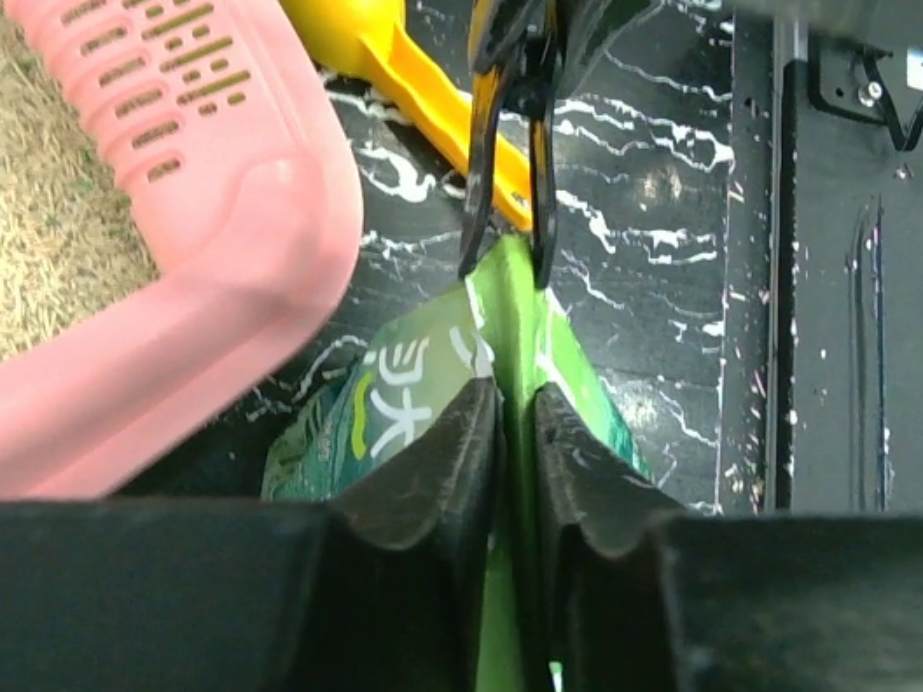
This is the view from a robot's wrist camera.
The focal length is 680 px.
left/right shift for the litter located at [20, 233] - left by 19.4 centimetres
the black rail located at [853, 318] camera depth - 39.7 centimetres
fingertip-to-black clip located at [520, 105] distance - 6.7 centimetres
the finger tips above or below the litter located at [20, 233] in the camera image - below
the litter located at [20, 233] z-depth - 26.2 centimetres
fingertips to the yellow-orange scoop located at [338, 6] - 23.1 centimetres
